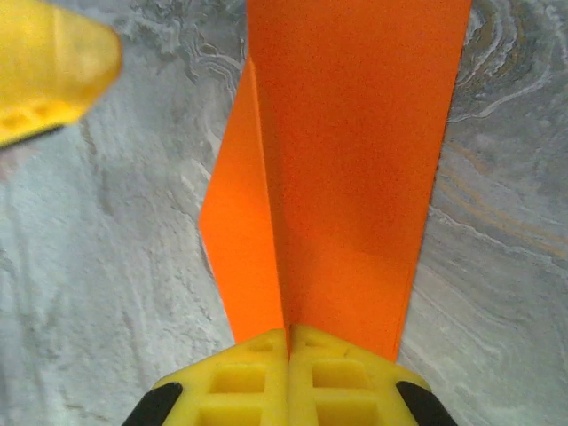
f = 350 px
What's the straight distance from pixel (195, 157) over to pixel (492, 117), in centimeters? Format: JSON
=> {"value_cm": 12.7}
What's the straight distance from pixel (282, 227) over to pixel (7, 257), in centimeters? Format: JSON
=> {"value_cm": 25.3}
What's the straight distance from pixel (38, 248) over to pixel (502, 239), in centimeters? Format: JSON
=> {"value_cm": 27.4}
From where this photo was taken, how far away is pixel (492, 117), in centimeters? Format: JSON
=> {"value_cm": 10.3}
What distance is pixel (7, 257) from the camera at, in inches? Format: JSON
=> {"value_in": 10.3}
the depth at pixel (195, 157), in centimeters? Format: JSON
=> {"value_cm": 17.2}
